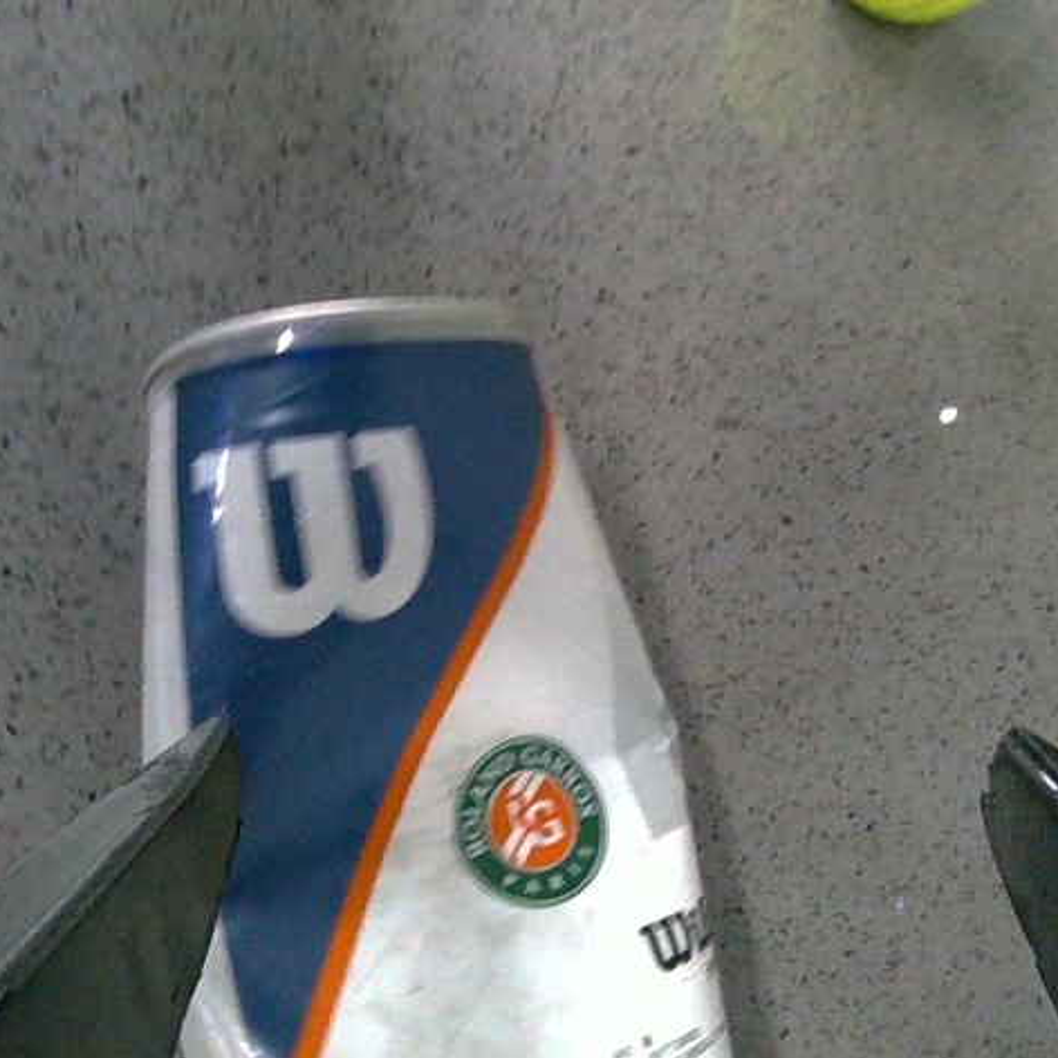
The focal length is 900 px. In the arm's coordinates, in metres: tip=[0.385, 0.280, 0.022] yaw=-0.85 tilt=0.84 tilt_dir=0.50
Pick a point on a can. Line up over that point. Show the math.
Can: pixel (370, 671)
Where the gripper would land: (499, 769)
Offset right in the image ≈ -0.022 m
Offset up in the image ≈ 0.014 m
Image right, in the arm's axes = (cos(yaw), sin(yaw)) = (cos(-0.85), sin(-0.85)) = (0.660, -0.751)
Image up, in the arm's axes = (-sin(yaw), cos(yaw)) = (0.751, 0.660)
Move = offset right × image right + offset up × image up = -0.022 × (0.660, -0.751) + 0.014 × (0.751, 0.660) = (-0.004, 0.026) m
Target = tip + move = (0.385, 0.280) + (-0.004, 0.026) = (0.381, 0.306) m
Distance to move = √((-0.004)² + 0.026²) = 0.026 m
Lined up before moving (within 0.02 m)? 0.026 ≥ 0.02, so no
